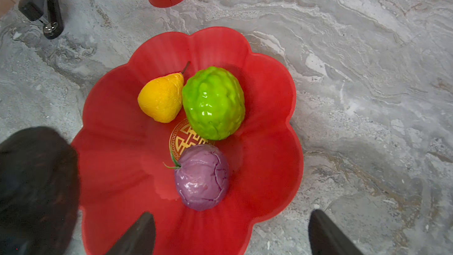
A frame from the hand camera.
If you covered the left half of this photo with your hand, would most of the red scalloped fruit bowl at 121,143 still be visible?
No.
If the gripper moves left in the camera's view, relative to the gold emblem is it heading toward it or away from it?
Toward it.
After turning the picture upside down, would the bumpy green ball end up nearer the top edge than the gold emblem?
No.
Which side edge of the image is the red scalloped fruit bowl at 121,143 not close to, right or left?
Right.
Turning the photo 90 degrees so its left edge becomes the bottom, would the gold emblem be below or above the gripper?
Below.
